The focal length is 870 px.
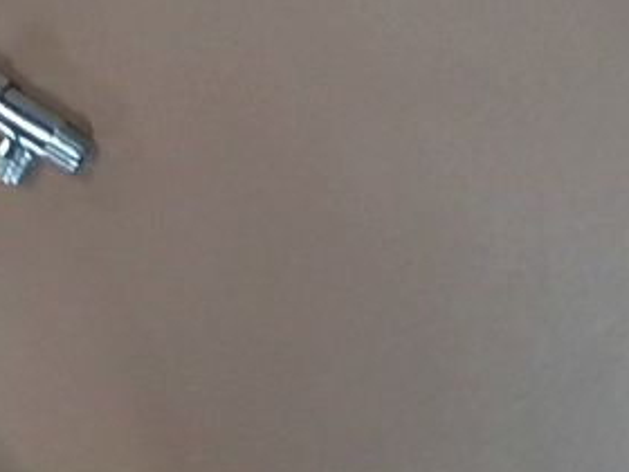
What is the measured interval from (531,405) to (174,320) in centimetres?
16.7

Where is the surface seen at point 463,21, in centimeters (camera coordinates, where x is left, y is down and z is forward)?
(-5.5, -8.2, 34.7)

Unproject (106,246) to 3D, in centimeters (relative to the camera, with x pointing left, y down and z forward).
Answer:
(9.8, 0.5, 40.3)

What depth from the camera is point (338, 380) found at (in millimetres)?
415

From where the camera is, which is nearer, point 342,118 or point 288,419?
point 342,118

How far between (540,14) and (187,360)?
21.8cm

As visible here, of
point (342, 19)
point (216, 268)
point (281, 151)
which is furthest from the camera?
point (216, 268)

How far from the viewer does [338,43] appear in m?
0.356

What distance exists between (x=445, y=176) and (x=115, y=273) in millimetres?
158

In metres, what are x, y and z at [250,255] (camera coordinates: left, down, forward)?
(0.030, 0.009, 0.396)

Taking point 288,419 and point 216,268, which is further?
point 288,419

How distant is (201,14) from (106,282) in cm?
13.6

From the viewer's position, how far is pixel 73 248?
40.6cm

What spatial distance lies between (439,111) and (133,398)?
207 mm

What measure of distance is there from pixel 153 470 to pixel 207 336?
0.295ft

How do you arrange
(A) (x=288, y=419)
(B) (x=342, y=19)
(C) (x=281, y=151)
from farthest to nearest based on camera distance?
(A) (x=288, y=419) > (C) (x=281, y=151) > (B) (x=342, y=19)

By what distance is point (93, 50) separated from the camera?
0.368 m

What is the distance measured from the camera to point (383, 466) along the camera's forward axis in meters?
0.429

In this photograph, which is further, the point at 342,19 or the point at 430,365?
the point at 430,365

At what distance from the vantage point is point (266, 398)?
42.4 cm

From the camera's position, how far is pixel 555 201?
36.9cm

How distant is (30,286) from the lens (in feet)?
1.368

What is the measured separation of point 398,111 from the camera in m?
0.363
